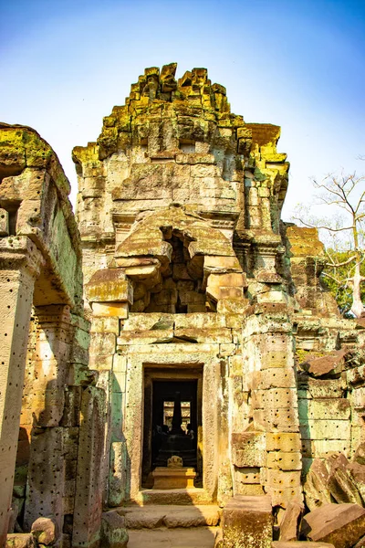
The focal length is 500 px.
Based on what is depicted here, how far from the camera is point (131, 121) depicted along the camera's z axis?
13.1 m

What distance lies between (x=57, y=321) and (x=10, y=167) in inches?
80.8

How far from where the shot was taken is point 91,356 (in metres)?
8.90

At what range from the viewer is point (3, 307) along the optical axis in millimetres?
4258

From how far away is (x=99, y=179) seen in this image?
13.6 meters

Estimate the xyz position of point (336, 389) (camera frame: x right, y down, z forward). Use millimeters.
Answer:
(2484, 1865, 8086)

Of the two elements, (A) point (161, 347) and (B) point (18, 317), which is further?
(A) point (161, 347)

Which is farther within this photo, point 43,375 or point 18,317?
point 43,375

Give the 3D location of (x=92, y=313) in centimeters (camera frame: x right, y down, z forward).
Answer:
(-170, 75, 948)

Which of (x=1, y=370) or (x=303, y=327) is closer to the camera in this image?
(x=1, y=370)

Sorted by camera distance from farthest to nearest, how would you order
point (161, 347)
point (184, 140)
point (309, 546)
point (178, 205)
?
point (184, 140)
point (178, 205)
point (161, 347)
point (309, 546)

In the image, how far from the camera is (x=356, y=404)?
7844 mm

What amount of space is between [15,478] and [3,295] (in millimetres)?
2733

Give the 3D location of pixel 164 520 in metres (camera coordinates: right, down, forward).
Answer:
(-0.26, 3.65, 7.42)

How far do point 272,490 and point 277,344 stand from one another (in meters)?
2.01

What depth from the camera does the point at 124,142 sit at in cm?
1320

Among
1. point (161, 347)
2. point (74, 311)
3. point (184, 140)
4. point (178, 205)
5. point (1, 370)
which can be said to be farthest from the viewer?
point (184, 140)

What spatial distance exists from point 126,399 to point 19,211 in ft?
16.4

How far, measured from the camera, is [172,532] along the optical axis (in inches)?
285

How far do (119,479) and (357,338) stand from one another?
643 cm

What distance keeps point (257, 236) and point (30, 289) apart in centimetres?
857

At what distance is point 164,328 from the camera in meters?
9.20

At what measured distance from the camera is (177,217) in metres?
10.4
